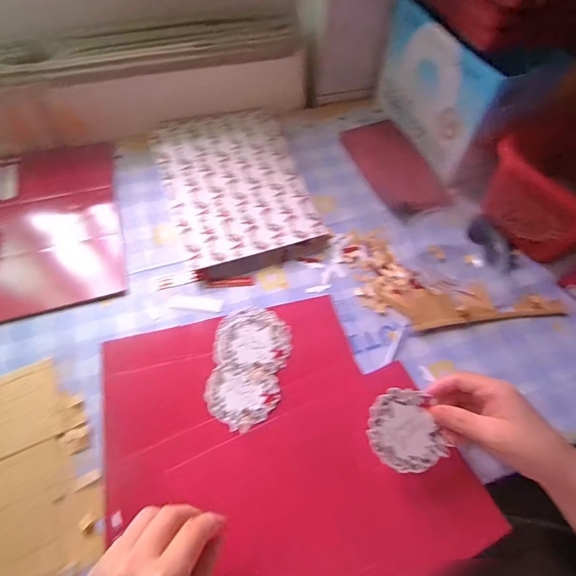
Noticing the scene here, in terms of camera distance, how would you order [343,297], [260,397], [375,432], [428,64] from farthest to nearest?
1. [428,64]
2. [343,297]
3. [260,397]
4. [375,432]

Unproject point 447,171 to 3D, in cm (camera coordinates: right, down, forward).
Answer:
(22.7, -16.6, 54.7)

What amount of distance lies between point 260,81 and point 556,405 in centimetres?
59.9

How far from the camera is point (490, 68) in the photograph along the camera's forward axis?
1.435 feet

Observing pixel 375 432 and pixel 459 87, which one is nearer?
pixel 375 432

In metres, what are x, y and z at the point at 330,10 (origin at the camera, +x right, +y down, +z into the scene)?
(0.064, -0.417, 0.578)

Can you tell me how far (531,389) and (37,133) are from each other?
71.4cm

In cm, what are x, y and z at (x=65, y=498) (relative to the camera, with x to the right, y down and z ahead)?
(-19.7, 18.6, 34.1)

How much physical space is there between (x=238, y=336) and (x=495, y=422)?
0.26 meters

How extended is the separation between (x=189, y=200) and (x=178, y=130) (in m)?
0.14

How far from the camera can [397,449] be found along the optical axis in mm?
340

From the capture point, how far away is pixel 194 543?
0.25 metres

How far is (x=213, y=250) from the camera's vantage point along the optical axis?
1.547 feet

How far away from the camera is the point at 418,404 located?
0.35 metres

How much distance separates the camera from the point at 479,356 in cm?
42.3

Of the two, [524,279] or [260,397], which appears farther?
[524,279]

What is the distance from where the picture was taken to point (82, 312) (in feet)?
1.42

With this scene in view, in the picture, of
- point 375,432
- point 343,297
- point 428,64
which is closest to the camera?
point 375,432

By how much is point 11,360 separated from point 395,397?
0.39 m

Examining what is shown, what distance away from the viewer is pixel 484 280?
0.47 m

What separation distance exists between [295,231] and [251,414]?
0.23 m

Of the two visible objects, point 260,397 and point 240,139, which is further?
point 240,139

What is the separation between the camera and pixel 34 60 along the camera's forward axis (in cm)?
52.1
